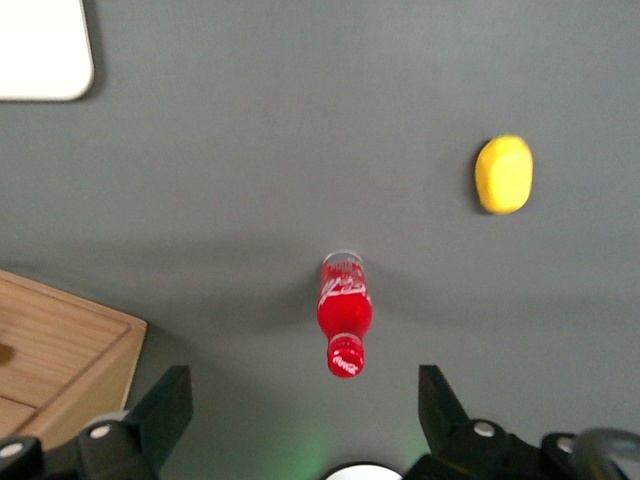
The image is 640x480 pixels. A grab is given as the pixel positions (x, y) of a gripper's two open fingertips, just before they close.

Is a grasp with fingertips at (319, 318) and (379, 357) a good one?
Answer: Yes

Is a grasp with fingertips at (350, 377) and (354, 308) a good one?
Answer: Yes

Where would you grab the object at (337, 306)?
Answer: [[317, 330], [375, 346]]

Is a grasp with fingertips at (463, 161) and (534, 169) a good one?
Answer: Yes

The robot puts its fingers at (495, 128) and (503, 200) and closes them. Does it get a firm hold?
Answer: No

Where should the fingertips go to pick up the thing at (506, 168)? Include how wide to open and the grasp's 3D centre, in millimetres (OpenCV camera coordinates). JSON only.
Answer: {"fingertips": [[493, 214], [499, 131]], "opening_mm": 90, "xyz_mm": [187, -72, 417]}

